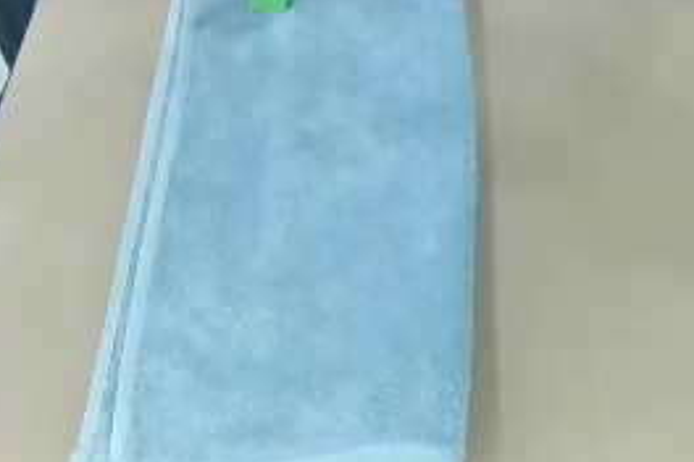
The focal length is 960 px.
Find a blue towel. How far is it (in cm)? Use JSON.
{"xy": [287, 334], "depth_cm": 43.1}
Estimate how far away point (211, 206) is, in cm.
46.7
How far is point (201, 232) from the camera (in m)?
0.460
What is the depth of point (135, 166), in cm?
48.4
